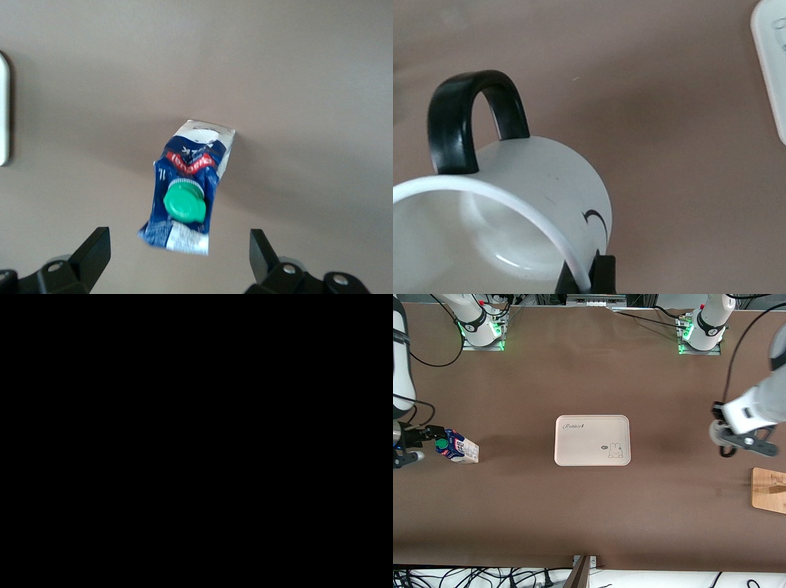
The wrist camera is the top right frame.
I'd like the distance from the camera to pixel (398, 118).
53.1 cm
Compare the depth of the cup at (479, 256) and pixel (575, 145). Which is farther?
pixel (575, 145)
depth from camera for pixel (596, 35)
49.2 cm
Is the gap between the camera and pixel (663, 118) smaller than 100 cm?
yes
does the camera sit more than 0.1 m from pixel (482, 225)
yes
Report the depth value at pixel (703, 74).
50.8 cm
